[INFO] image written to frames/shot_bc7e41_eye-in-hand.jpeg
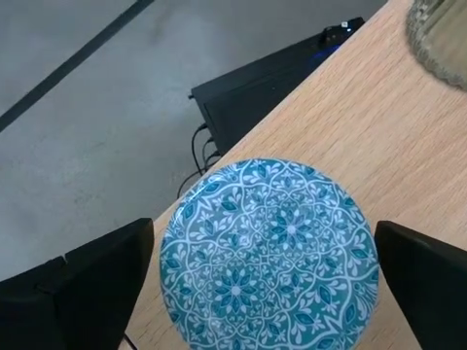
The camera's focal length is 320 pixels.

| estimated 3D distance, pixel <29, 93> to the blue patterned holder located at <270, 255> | 168 cm |
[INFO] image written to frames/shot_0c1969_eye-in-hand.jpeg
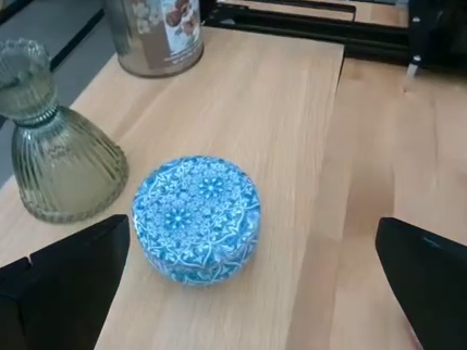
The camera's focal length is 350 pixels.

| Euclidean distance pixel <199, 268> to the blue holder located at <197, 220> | 2 cm |
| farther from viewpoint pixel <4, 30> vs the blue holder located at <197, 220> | Pixel <4, 30> |
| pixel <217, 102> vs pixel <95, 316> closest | Pixel <95, 316> |
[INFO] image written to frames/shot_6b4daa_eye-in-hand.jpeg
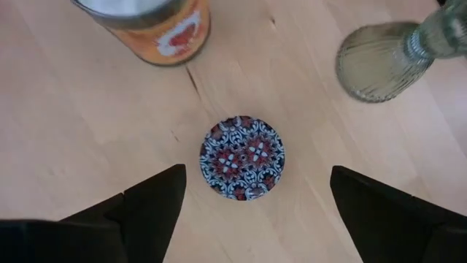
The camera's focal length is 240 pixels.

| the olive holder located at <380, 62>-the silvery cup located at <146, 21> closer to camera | The silvery cup |
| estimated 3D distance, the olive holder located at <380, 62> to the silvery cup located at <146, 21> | 17 cm |
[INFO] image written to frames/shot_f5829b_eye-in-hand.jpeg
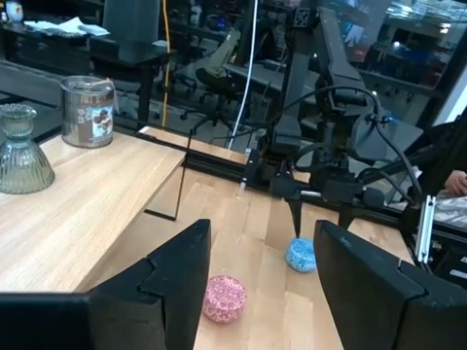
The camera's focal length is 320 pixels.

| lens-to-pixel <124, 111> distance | 299 cm |
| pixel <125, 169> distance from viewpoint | 46 cm |
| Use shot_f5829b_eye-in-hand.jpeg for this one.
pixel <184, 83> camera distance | 355 cm |
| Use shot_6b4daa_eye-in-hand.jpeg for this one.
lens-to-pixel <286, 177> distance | 21 cm |
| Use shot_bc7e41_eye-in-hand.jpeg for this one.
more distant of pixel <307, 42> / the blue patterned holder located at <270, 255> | Pixel <307, 42> |
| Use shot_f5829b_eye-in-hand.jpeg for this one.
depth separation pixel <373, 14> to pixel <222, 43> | 208 cm |
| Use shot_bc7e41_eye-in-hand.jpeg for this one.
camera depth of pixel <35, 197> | 125 cm |
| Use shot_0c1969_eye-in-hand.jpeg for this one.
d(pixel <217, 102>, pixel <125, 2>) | 10 cm |
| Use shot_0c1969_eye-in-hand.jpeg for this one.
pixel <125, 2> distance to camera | 24 cm |
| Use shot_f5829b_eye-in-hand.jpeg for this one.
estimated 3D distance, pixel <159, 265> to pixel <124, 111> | 315 cm |
